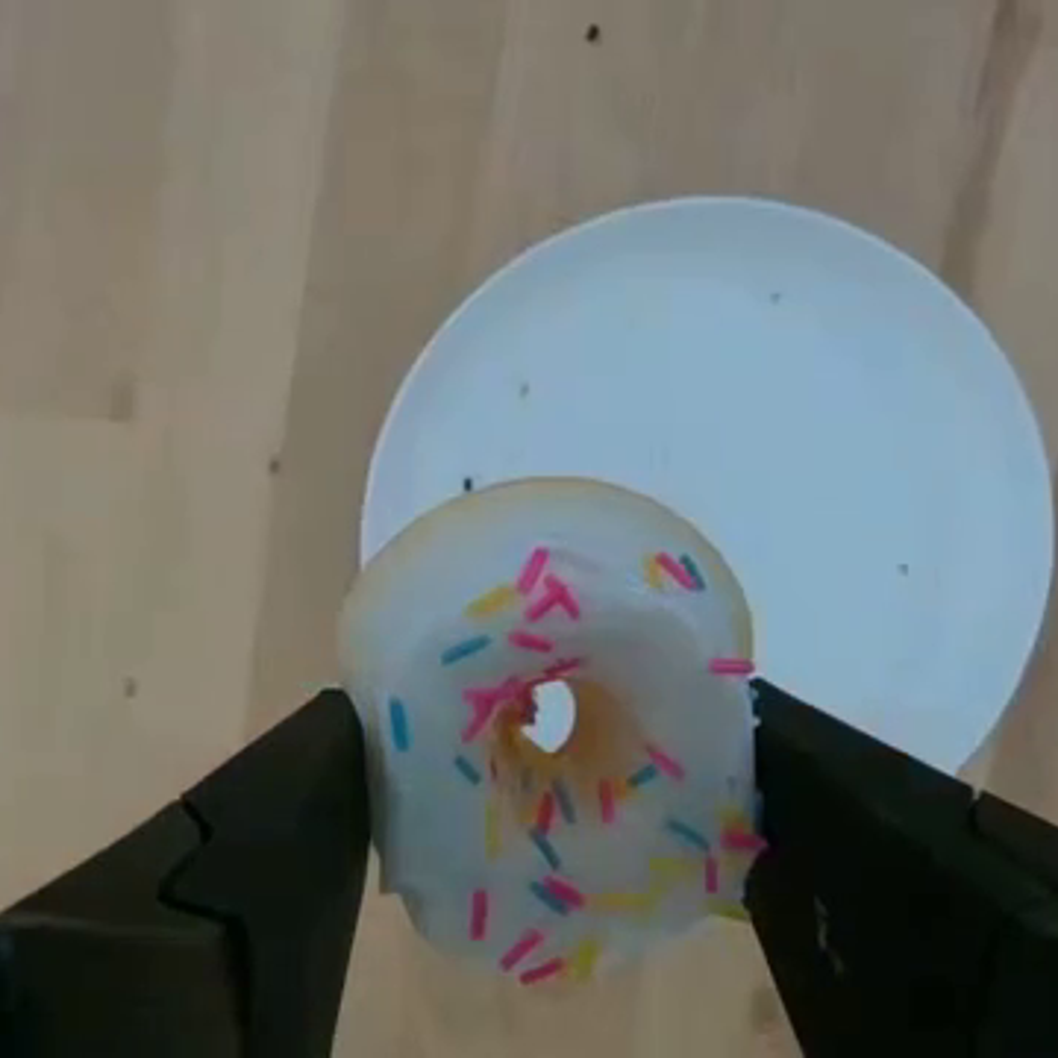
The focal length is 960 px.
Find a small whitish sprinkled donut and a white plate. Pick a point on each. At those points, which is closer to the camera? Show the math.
Small whitish sprinkled donut: pixel (545, 618), depth ~ 8.5 cm
White plate: pixel (715, 354), depth ~ 28.3 cm
Compare the depths: 8.5 < 28.3
Closer to the camera: small whitish sprinkled donut
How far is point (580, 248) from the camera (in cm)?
26.5
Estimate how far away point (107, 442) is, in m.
0.294
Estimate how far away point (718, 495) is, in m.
0.287
